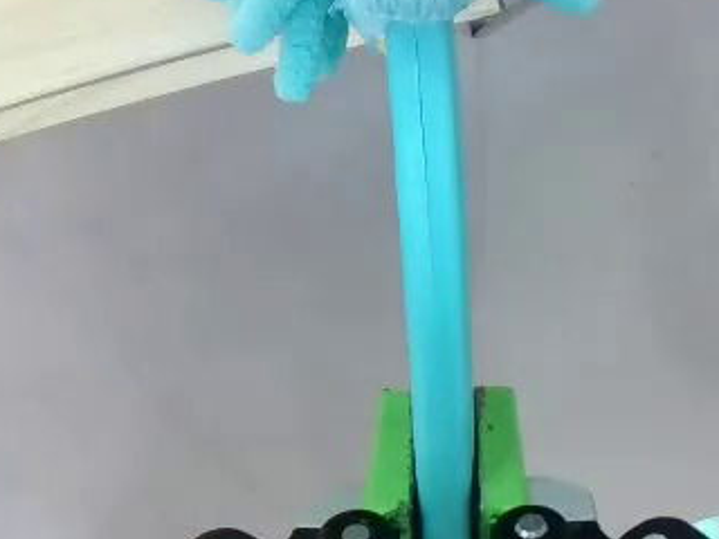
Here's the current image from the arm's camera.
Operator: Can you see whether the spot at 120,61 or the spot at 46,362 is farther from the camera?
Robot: the spot at 46,362
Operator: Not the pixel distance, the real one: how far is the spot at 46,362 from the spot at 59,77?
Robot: approx. 447 mm
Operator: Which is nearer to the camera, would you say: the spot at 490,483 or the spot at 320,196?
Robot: the spot at 490,483
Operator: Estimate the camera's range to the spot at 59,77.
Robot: approx. 184 mm
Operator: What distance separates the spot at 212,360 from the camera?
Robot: approx. 572 mm
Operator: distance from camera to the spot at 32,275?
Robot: approx. 565 mm
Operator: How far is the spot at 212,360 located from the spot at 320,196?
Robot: approx. 144 mm
